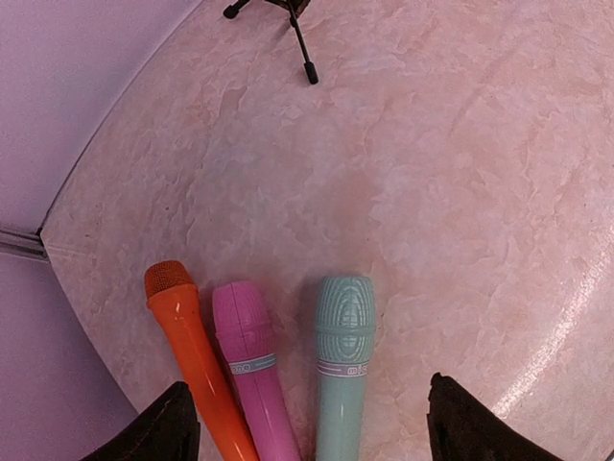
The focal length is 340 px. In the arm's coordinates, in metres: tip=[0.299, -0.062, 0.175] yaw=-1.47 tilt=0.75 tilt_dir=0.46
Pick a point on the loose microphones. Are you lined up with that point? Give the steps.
Loose microphones: pixel (251, 356)
Going straight down, the gripper lands at: (375, 347)
Error right in the picture ≈ -0.088 m
Error up in the picture ≈ -0.006 m
Picture right, in the arm's axes = (cos(yaw), sin(yaw)) = (cos(-1.47), sin(-1.47)) = (0.101, -0.995)
Picture up, in the arm's axes = (-sin(yaw), cos(yaw)) = (0.995, 0.101)
Move = error right · picture right + error up · picture up = -0.088 · (0.101, -0.995) + (-0.006) · (0.995, 0.101) = (-0.015, 0.087) m
Goal = tip + move = (0.299, -0.062) + (-0.015, 0.087) = (0.284, 0.025) m
Distance to move = √((-0.015)² + 0.087²) = 0.088 m
Lined up (within 0.02 m)? 0.088 ≥ 0.02, so no
